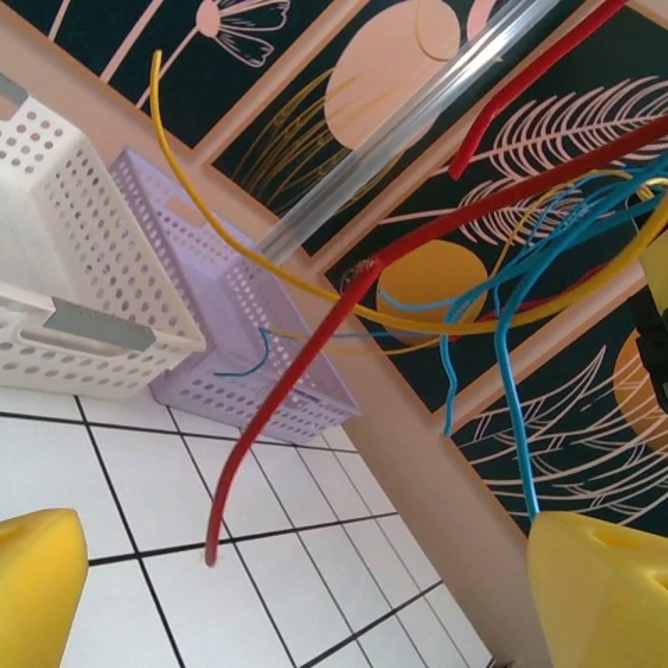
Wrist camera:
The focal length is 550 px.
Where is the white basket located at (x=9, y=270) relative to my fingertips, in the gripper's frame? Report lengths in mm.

Left by 229 mm, down by 71 mm and forward by 335 mm

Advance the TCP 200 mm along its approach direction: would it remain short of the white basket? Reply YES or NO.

YES

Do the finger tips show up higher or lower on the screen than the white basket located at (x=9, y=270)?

Lower

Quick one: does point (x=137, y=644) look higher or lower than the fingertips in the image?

Lower

